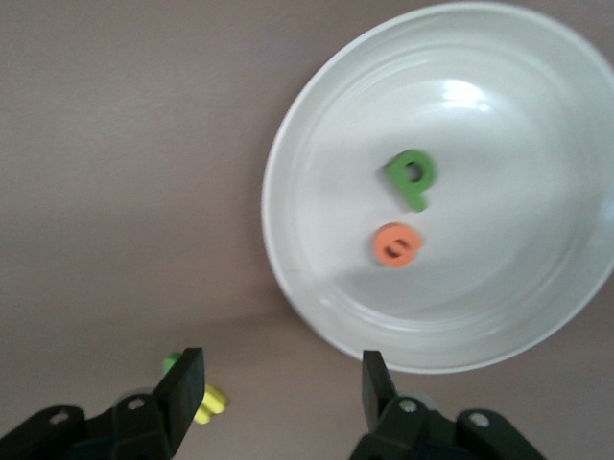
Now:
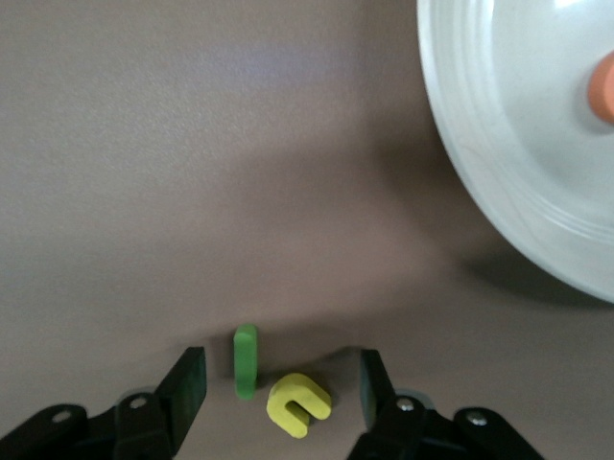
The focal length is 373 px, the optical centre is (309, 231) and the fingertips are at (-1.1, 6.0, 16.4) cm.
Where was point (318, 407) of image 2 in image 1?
[215, 406]
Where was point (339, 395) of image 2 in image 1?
[230, 398]
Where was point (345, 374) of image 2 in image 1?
[233, 385]
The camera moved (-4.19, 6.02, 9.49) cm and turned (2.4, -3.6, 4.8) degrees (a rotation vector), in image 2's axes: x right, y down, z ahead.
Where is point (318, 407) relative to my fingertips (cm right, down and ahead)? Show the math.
In image 1: (215, 406)
Lens distortion: small
Corrected for the turn = (215, 406) rotated by (-2.4, 3.6, -4.8) degrees = (253, 429)
Disparity in x = 253 - 318 = -65 px
Pixels from centre = 253 - 309 = -56 px
Depth = (focal length * move right - pixels from centre * move ahead) / disparity = (373 * (-4.19) - (-56) * 9.49) / (-65) = (-1562.87 - (-531.44)) / (-65) = -1031.43 / (-65) = 15.9 cm
Right of the camera = (x - centre x) * depth / focal length = (318 - 309) * 15.9 / 373 = 0.4 cm
Down from the camera = (y - centre y) * depth / focal length = (407 - 231) * 15.9 / 373 = 7.5 cm
From the fingertips = (right, down, depth) - fingertips = (0.4, 7.5, 15.9) - (-1.1, 6.0, 16.4) = (1.5, 1.5, -0.5) cm
Is that point where the fingertips would close? maybe
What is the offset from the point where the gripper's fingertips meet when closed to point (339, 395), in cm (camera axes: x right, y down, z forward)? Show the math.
In image 1: (230, 398)
Lens distortion: small
Corrected for the turn = (230, 398) rotated by (-2.4, 3.6, -4.8) degrees = (268, 420)
Disparity in x = 268 - 339 = -71 px
Pixels from centre = 268 - 309 = -41 px
Depth = (focal length * move right - pixels from centre * move ahead) / disparity = (373 * (-4.19) - (-41) * 9.49) / (-71) = (-1562.87 - (-389.09)) / (-71) = -1173.78 / (-71) = 16.5 cm
Right of the camera = (x - centre x) * depth / focal length = (339 - 309) * 16.5 / 373 = 1.3 cm
Down from the camera = (y - centre y) * depth / focal length = (395 - 231) * 16.5 / 373 = 7.3 cm
From the fingertips = (right, down, depth) - fingertips = (1.3, 7.3, 16.5) - (-1.1, 6.0, 16.4) = (2.4, 1.3, 0.1) cm
Is that point where the fingertips would close? maybe
